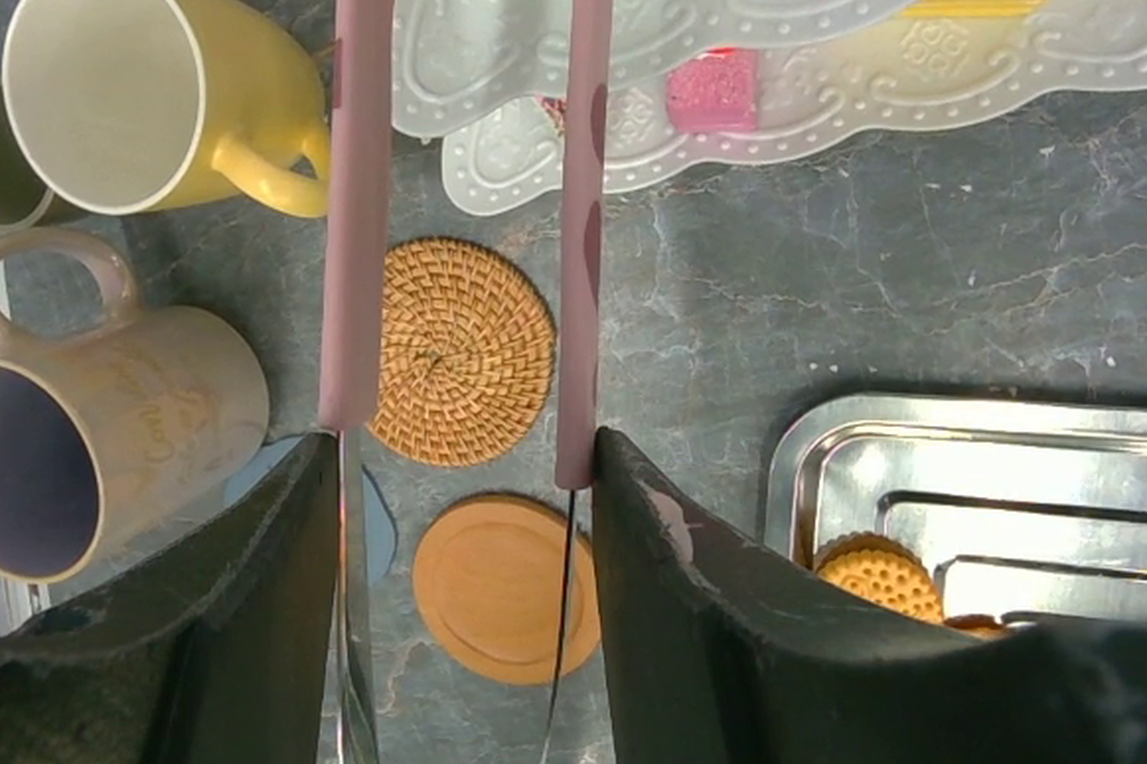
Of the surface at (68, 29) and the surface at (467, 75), the surface at (68, 29) is lower.
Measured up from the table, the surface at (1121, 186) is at 0 mm.
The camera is 338 mm above the table.
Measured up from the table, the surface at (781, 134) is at 19 mm.
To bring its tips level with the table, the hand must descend 204 mm.
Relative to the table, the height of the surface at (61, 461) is 70 mm.
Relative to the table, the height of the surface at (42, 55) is 94 mm.
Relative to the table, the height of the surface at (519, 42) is 143 mm.
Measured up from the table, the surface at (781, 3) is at 142 mm.
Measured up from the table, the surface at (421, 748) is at 0 mm.
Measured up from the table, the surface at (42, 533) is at 98 mm.
